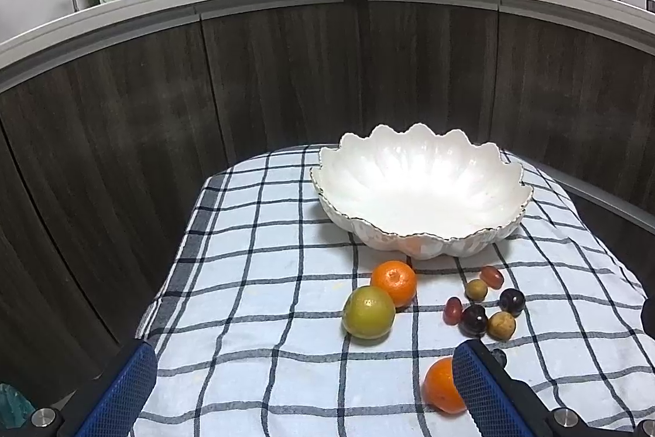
Which is the closer of the two, the green fruit at column 368, row 312 or the white scalloped bowl? Tell me briefly.
Pretty sure it's the green fruit.
width of the green fruit at column 368, row 312? Tell me briefly.
I'd estimate 4.5 centimeters.
What's the depth of the small dark fruit at column 511, row 299 in this frame? Tell me briefly.
Depth: 31.0 centimeters.
Can you tell how far the large orange at column 397, row 278 is from the camera? Tell me briefly.
33.5 centimeters from the camera.
